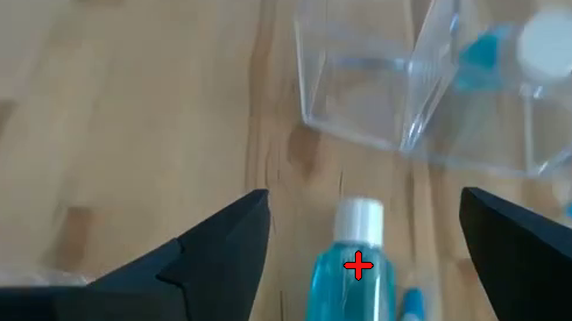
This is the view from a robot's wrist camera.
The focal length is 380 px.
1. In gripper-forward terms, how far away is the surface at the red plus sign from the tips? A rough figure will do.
22 millimetres.
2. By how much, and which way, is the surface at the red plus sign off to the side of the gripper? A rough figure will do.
2 millimetres to the left.
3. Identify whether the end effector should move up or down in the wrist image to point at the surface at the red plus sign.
Down.
